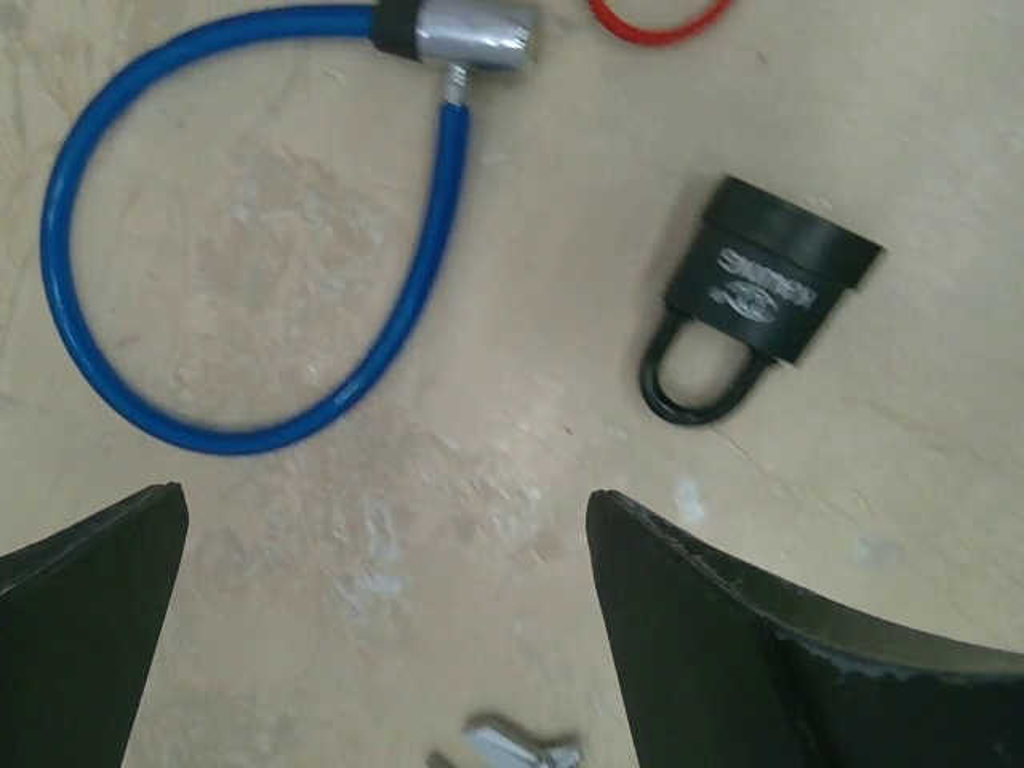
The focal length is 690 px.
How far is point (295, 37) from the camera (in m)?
0.28
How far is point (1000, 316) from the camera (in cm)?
23.8
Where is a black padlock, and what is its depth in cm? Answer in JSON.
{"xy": [775, 263], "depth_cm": 22.8}
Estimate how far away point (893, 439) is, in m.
0.26
